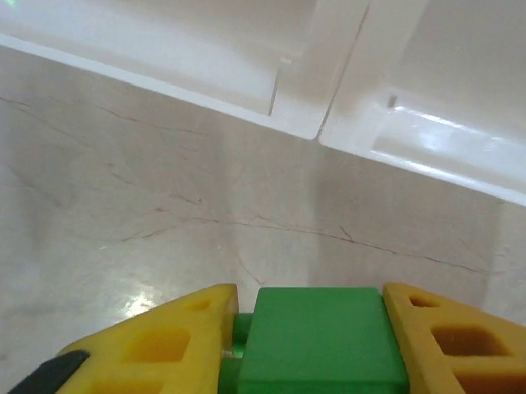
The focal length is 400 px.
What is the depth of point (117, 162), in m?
0.154
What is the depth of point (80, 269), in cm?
15.7
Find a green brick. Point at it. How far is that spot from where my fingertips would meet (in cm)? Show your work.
Where the fingertips would meet: at (310, 307), depth ≈ 9.3 cm
Green brick: at (322, 343), depth ≈ 7.6 cm
Ahead = object depth - fingertip depth = 7.6 - 9.3 = -1.7 cm
Right of the fingertips ≈ 0.2 cm
Down from the fingertips ≈ 0.0 cm
Total distance = sqrt(ahead^2 + right^2 + down^2) = sqrt((-1.7)^2 + 0.2^2 + 0.0^2) = 1.7 cm
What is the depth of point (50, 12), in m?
0.107
